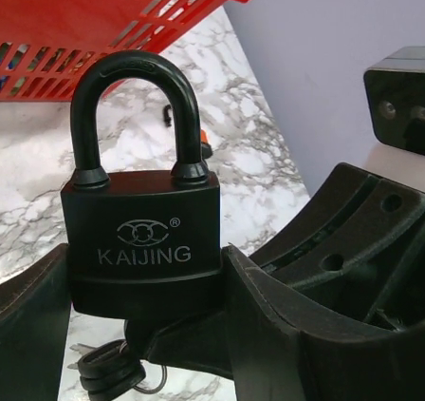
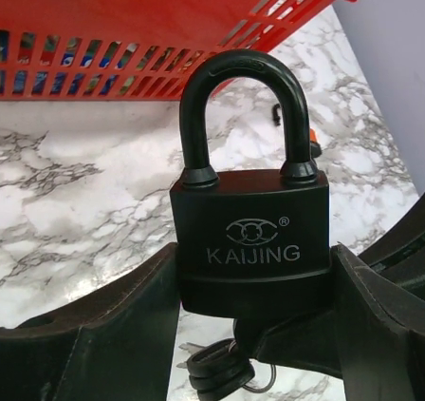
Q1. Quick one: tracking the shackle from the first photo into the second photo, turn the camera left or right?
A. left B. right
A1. B.

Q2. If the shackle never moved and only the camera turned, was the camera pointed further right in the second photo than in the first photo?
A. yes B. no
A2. B.

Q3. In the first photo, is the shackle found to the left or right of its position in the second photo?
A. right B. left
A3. B.

